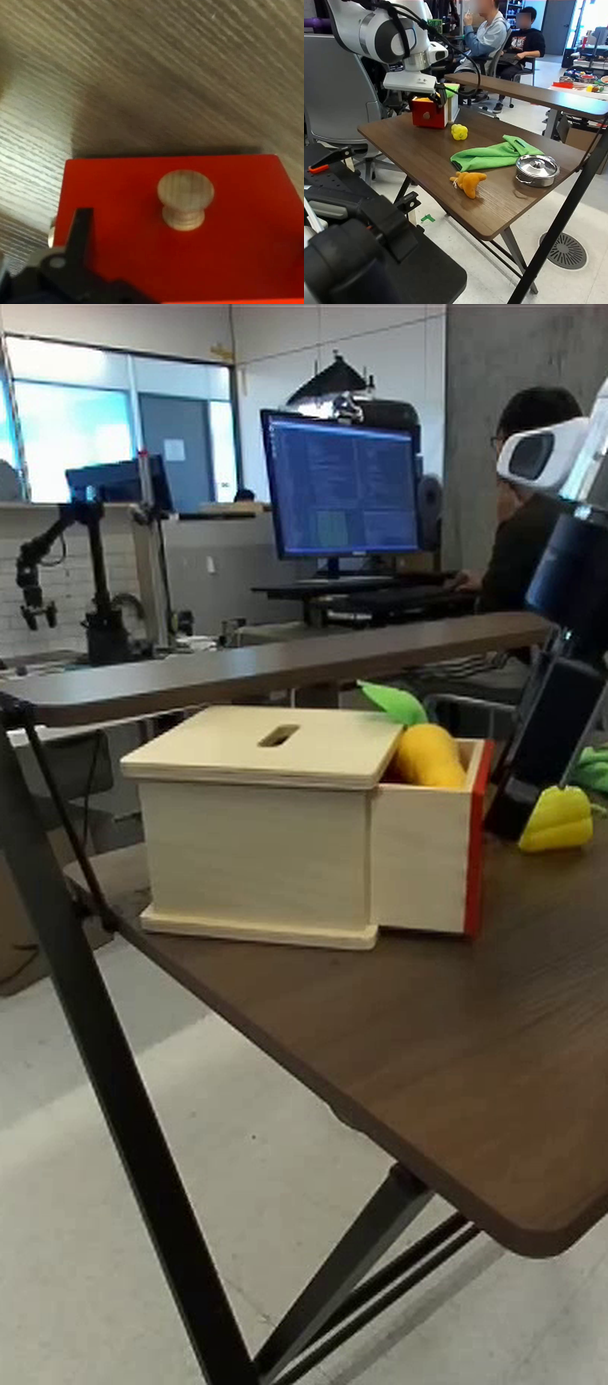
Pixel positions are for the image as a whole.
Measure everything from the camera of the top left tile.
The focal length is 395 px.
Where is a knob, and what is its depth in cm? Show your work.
Location: (185, 196)
Edges: (185, 169), (185, 231)
Size in pixels = 231 - 169 = 62 px
Physical size ≈ 2.7 cm
Depth = focal length × physical size / size in pixels = 395 × 2.7 / 62 = 17.2 cm
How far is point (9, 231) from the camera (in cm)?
27.3
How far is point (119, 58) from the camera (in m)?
0.192
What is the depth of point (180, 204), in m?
0.164
